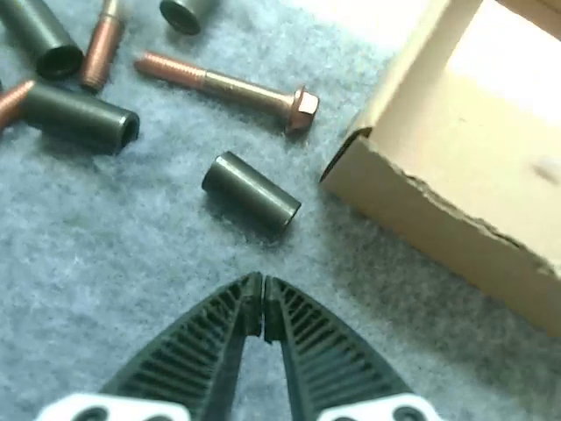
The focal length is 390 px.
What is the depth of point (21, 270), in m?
0.135
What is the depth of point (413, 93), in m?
0.176
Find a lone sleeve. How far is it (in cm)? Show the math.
Position in the image: (252, 192)
Edges: (210, 166), (288, 224)
Apparent size = sqrt((288 - 210)**2 + (224 - 166)**2) = 97 px
True size ~ 3.5 cm
Depth = focal length * true size / apparent size = 390 * 3.5 / 97 = 14.1 cm
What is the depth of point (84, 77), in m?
0.150
